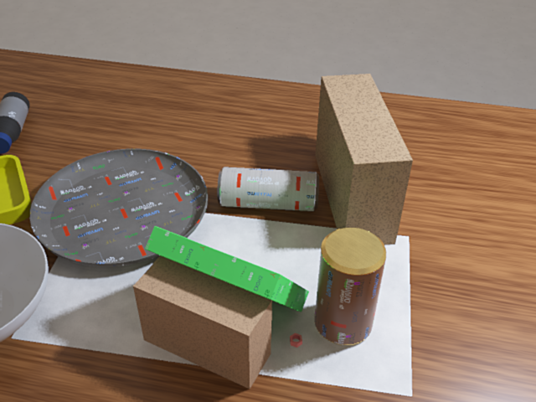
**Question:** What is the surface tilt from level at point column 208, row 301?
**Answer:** 0 deg

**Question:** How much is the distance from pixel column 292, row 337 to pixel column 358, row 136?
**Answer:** 0.248 metres

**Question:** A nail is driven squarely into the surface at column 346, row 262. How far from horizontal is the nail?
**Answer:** 89 deg

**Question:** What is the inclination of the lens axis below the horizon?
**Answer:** 41 deg

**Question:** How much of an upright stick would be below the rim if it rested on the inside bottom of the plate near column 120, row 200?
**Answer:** 0.019 metres

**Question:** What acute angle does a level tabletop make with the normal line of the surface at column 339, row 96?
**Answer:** 90 deg

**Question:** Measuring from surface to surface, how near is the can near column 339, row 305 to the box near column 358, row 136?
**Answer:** 0.085 metres

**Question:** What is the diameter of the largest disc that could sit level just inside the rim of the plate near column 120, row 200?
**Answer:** 0.227 metres

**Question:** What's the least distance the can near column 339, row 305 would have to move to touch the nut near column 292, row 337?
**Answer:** 0.020 metres

